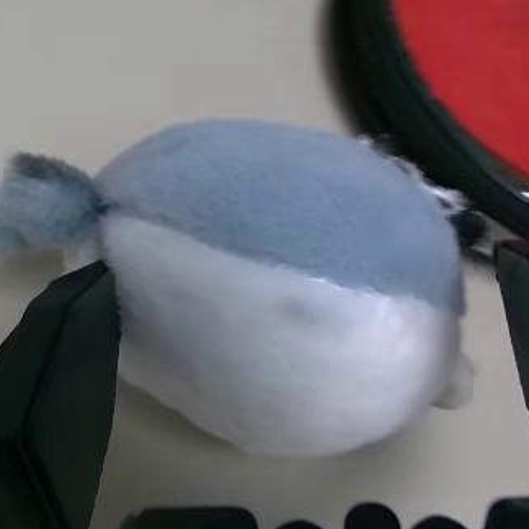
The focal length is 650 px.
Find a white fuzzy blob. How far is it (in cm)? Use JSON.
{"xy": [288, 361], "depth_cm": 10.8}
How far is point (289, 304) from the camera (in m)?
0.106
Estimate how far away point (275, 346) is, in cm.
10.8
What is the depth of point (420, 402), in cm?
11.8
